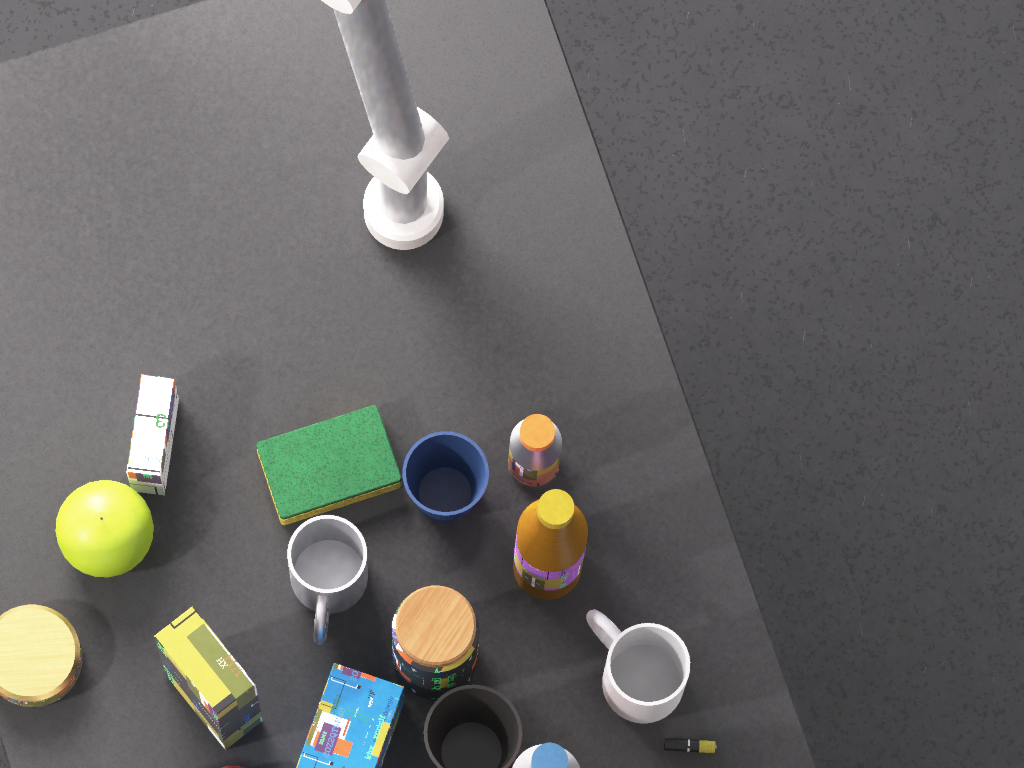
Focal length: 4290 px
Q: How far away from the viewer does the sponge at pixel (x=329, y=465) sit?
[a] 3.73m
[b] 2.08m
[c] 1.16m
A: [a]
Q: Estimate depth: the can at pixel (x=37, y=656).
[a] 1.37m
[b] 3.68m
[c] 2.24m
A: [b]
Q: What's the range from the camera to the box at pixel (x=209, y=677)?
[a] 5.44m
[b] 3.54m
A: [b]
